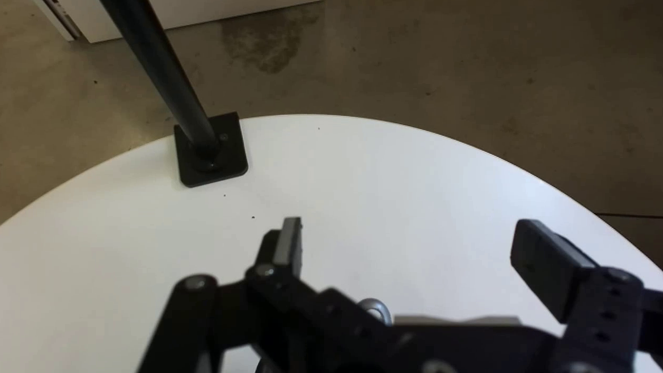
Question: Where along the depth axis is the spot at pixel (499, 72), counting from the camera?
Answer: 1.51 m

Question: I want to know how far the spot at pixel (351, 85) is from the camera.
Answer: 1.49 m

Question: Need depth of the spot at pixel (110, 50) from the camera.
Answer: 1.52 m

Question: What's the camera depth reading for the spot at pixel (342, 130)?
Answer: 0.48 m

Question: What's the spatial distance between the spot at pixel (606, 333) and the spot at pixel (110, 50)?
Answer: 1.80 m

